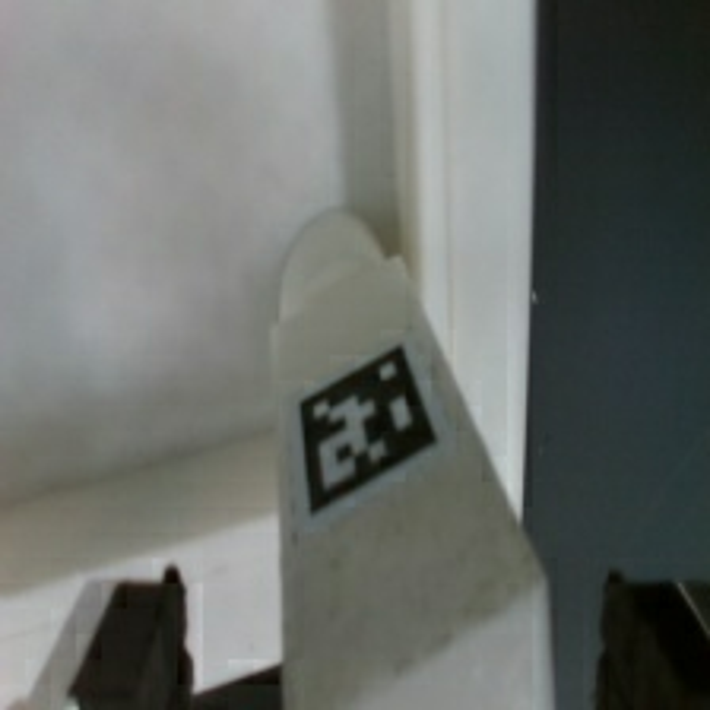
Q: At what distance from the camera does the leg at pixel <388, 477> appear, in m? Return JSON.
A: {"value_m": 0.07}
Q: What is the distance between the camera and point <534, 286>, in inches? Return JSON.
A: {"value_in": 6}
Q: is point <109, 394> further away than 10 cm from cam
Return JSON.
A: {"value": true}
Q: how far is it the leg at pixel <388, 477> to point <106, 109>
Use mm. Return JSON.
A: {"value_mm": 93}
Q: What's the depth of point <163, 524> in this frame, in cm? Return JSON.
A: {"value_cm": 13}
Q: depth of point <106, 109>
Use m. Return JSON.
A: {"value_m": 0.12}
